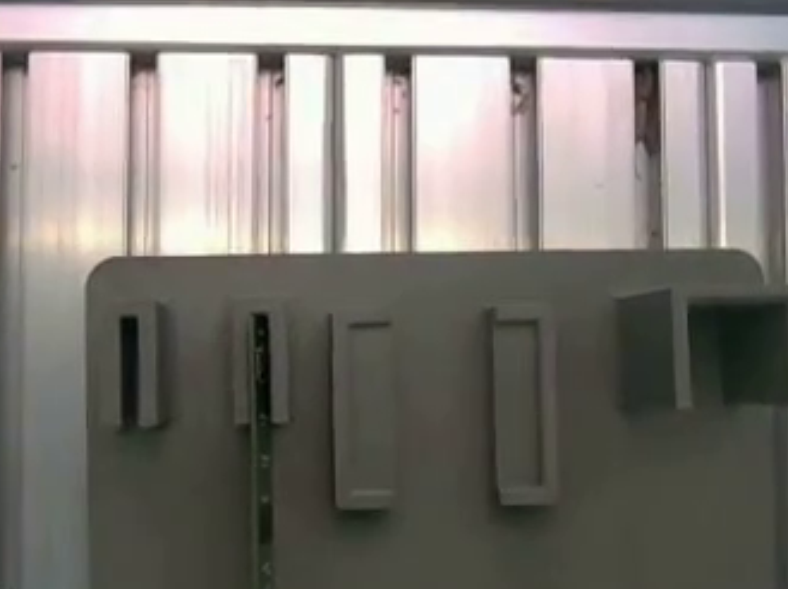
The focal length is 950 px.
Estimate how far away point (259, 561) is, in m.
0.279
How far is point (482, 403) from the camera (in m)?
0.285
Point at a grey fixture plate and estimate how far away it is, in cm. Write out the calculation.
Pixel: (482, 511)
Endpoints: (92, 573), (777, 563)
Apparent size = sqrt((777 - 92)**2 + (573 - 563)**2) = 685 px
Physical size ~ 20.7 cm
Distance = focal length * physical size / apparent size = 950 * 20.7 / 685 = 28.7 cm
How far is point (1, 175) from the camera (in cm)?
29.5
